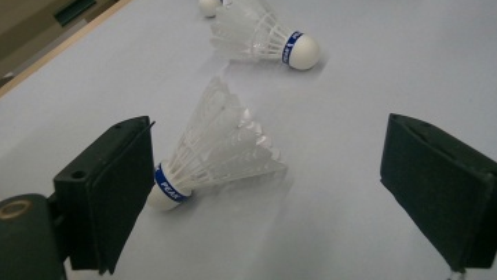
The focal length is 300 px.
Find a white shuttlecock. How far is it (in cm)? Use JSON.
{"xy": [254, 37], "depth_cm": 22.9}
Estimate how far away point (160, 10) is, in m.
0.402
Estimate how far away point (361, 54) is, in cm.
22.4
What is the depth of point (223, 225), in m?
0.163
